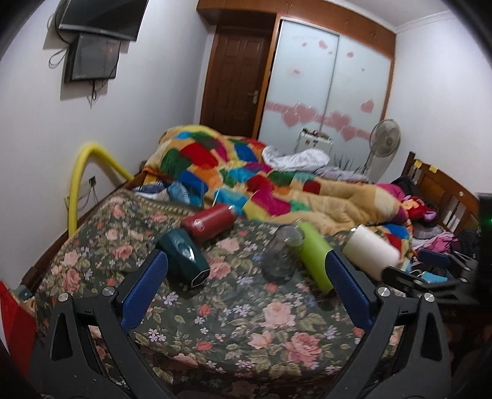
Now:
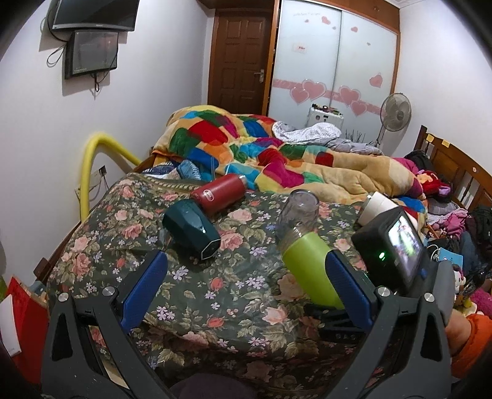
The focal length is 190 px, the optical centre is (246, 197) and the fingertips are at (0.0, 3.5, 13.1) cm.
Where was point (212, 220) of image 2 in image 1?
[201, 248]
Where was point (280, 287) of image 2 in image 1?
[265, 315]
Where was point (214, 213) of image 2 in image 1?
[203, 241]
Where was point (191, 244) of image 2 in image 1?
[181, 272]
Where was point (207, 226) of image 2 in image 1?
[197, 255]
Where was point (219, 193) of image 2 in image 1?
[209, 223]
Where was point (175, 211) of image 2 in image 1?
[166, 239]
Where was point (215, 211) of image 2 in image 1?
[204, 240]
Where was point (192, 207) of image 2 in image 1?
[183, 235]
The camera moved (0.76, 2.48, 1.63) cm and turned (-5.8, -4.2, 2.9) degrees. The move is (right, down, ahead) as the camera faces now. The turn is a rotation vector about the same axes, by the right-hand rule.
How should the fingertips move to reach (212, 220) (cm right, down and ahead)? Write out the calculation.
Match in image 1: (201, 248)
Lens distortion: small
With the camera's turn undone = (201, 248) rotated by (5.8, 4.2, -2.9) degrees = (218, 229)
Shift in y = 229 - 220 = 9 px, too small to triangulate
Depth by eye ~ 37.2 cm
Right of the camera = (x - centre x) * depth / focal length = (212 - 246) * 37.2 / 190 = -6.7 cm
Down from the camera = (y - centre y) * depth / focal length = (220 - 197) * 37.2 / 190 = 4.5 cm
From the fingertips = (right, down, depth) - fingertips = (-6.7, 4.5, 37.2) - (0.0, 3.5, 13.1) = (-6.7, 1.0, 24.1) cm
Would closing now pinch that exact spot? no
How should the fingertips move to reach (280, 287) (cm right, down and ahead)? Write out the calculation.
Match in image 1: (265, 315)
Lens distortion: too large to triangulate
Depth by eye ~ 26.5 cm
Right of the camera ~ 5.2 cm
Down from the camera ~ 13.8 cm
From the fingertips = (right, down, depth) - fingertips = (5.2, 13.8, 26.5) - (0.0, 3.5, 13.1) = (5.2, 10.3, 13.4) cm
Would closing now pinch that exact spot? no
